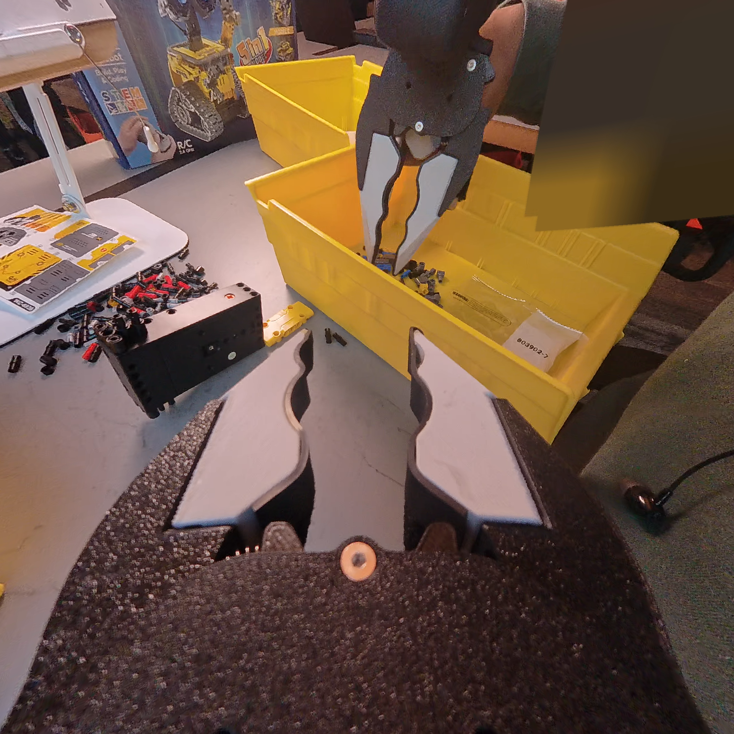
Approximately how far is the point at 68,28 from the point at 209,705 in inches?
17.11

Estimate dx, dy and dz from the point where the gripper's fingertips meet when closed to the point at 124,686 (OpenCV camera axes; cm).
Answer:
(-3.1, 5.5, -11.3)

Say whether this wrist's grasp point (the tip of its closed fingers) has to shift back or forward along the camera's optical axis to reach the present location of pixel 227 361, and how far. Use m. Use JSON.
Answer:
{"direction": "forward", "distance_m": 0.103}

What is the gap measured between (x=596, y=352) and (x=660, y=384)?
1.79 inches

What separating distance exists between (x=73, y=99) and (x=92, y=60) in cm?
243.3

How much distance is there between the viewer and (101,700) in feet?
0.126

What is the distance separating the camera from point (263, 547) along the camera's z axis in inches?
2.25

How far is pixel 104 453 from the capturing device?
21.9cm

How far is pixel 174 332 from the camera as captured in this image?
0.201 metres

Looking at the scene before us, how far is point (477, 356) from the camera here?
180mm

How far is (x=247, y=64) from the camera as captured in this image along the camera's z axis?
0.473 metres

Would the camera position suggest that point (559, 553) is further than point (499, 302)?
No

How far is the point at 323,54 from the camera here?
0.685 m

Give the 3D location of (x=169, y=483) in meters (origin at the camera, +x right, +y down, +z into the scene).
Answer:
(-0.044, 0.026, 0.069)

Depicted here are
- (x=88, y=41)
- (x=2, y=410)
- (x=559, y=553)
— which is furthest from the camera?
(x=88, y=41)

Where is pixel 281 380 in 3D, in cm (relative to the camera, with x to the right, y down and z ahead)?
(-2.8, 0.4, 10.2)

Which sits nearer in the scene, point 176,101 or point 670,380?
point 670,380

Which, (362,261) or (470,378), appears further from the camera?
(362,261)

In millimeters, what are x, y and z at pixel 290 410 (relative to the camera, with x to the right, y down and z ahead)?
(-22, 13, 90)

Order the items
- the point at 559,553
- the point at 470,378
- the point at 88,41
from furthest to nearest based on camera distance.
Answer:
the point at 88,41 > the point at 470,378 > the point at 559,553

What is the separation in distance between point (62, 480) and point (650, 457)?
0.362 metres

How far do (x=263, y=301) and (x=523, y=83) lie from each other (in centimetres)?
29.0

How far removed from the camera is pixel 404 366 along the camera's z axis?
0.850 feet

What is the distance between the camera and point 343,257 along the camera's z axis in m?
0.213

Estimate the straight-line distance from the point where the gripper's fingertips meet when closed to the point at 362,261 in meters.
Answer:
0.074

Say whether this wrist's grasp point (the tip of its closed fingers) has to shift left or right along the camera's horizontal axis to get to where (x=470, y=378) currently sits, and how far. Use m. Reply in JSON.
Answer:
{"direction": "right", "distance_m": 0.035}

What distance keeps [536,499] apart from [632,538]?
133 mm
